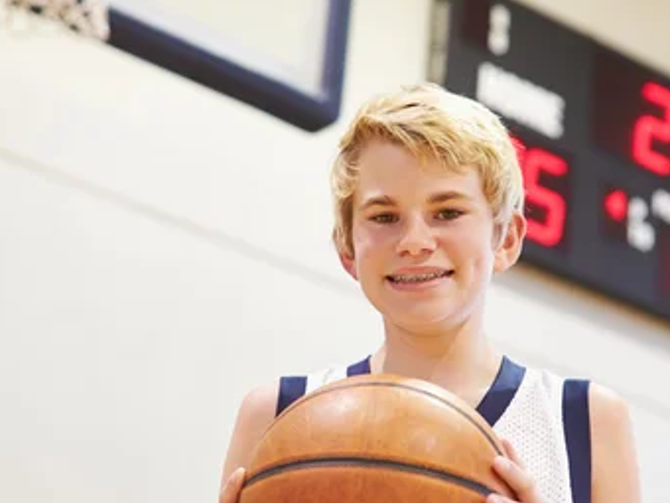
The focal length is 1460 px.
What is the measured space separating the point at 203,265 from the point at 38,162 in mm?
444

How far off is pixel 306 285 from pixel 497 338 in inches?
22.1

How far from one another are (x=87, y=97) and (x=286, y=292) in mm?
649

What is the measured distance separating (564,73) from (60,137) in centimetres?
152

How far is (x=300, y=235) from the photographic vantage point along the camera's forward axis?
3572mm

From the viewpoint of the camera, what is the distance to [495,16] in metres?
4.03

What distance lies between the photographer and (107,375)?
3.20m

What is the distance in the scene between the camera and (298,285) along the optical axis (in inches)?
139

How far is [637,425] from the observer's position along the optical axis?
3961 mm

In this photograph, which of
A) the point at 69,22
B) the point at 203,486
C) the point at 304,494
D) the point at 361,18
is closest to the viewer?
the point at 304,494

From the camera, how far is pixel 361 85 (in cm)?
382

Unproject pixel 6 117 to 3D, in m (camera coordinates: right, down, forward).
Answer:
(-0.71, -0.29, 3.24)

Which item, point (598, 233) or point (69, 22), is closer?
point (69, 22)

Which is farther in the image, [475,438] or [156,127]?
[156,127]

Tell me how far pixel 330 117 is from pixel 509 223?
97cm

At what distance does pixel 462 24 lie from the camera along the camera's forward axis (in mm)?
3953

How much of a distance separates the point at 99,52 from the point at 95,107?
0.49ft

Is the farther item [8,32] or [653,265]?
[653,265]

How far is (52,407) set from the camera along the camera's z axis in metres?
3.11

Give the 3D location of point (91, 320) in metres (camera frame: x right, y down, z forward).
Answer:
(-0.53, 0.15, 3.22)

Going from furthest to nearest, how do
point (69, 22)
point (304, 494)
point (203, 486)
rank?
point (203, 486), point (69, 22), point (304, 494)

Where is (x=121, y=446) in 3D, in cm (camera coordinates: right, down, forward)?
(-46, 42, 317)

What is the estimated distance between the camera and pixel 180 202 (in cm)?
342
